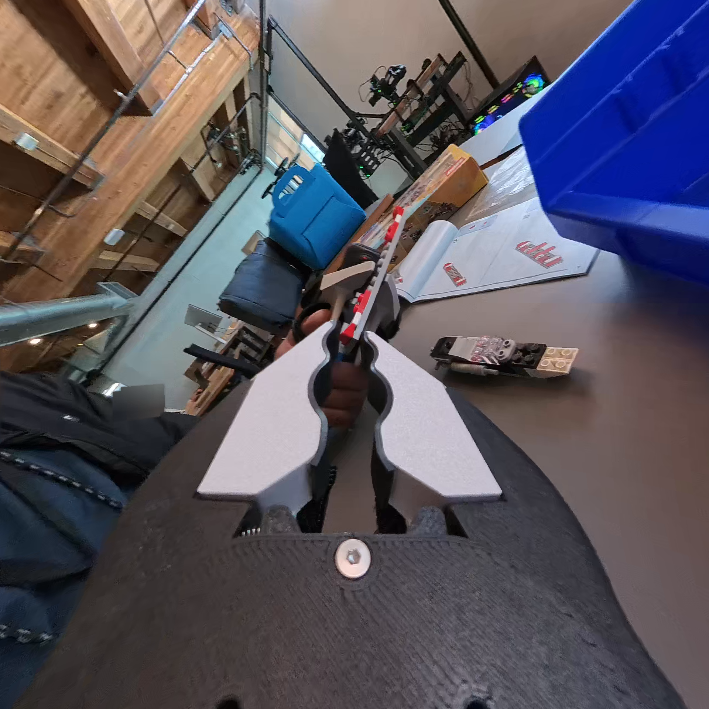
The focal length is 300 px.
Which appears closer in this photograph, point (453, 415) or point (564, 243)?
point (453, 415)

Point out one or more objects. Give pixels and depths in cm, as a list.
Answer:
- blue bag (314, 215): 112.5 cm
- yellow lego box (441, 192): 44.4 cm
- open instruction booklet (499, 257): 29.0 cm

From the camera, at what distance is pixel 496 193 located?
0.373 metres

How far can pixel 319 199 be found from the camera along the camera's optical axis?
43.94 inches

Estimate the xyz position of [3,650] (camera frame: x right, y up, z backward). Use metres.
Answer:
(-0.208, -0.176, -0.176)

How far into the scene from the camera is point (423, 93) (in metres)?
2.361

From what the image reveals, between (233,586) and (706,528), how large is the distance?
149mm

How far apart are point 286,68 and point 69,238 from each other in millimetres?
3620

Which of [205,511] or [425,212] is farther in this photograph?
[425,212]

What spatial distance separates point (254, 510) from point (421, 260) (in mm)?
377

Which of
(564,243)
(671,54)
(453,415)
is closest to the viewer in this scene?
(453,415)

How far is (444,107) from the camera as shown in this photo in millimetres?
2555

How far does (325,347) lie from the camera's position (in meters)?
0.115

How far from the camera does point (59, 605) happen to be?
20.7cm

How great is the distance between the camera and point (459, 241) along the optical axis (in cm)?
38.0

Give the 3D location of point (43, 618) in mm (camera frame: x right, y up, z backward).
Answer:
(-207, -175, -198)

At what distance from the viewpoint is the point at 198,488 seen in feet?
0.212

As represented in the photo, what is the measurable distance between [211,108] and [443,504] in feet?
18.404
